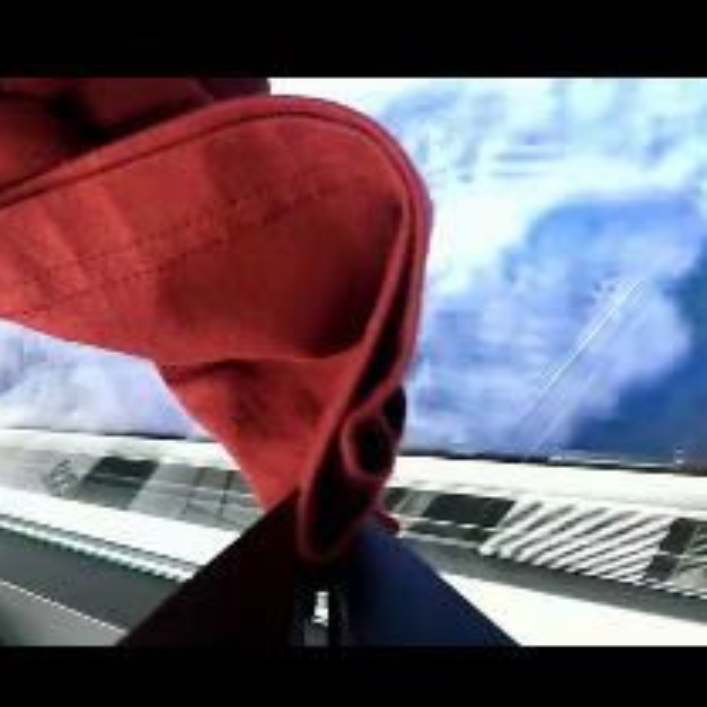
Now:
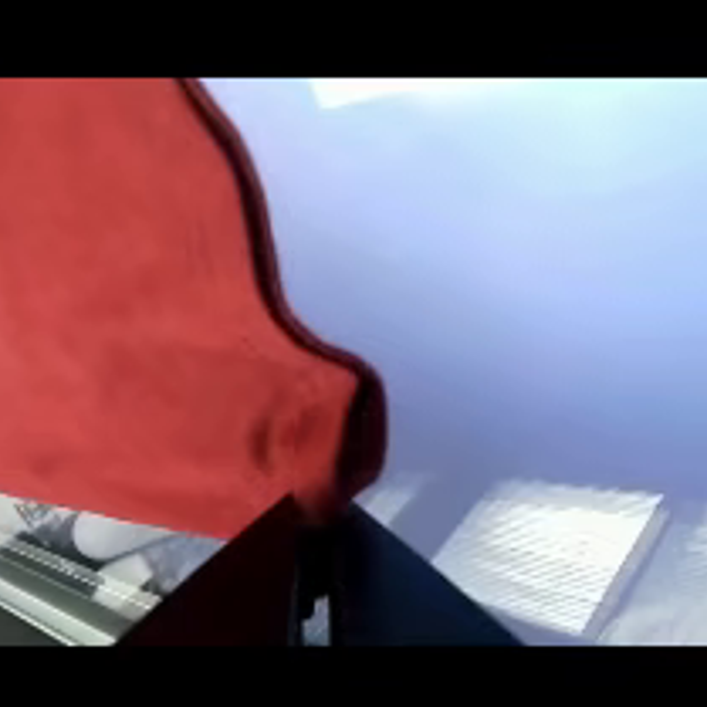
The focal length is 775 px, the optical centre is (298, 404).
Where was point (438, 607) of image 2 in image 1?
on the gripper
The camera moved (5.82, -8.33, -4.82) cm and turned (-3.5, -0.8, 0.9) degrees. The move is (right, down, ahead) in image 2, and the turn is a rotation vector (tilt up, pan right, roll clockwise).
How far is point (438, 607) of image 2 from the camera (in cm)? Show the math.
Match in image 1: it moves with the camera, so can't triangulate
Estimated depth ≈ 13.2 cm
